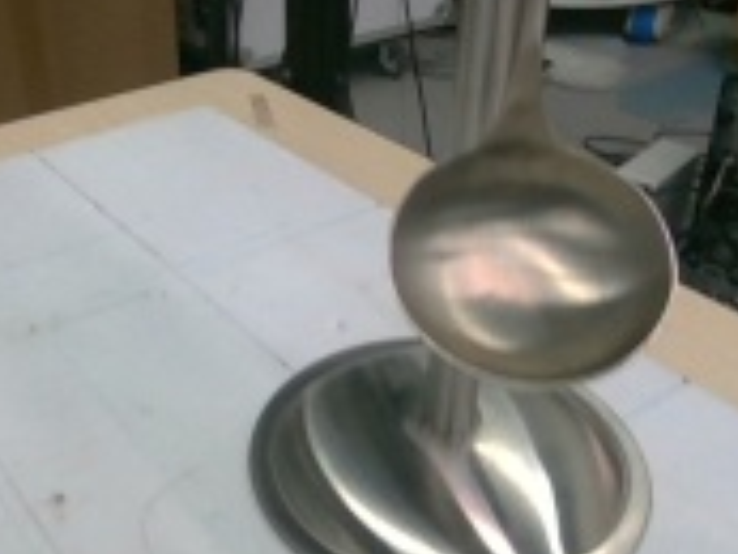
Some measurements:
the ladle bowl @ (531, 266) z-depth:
24.0 centimeters
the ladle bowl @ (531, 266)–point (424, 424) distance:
12.8 centimeters
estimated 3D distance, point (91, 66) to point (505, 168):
178.2 centimeters
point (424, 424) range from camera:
35.3 centimeters
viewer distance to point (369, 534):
31.4 centimeters
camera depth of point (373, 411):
36.2 centimeters
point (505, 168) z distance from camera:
25.3 centimeters
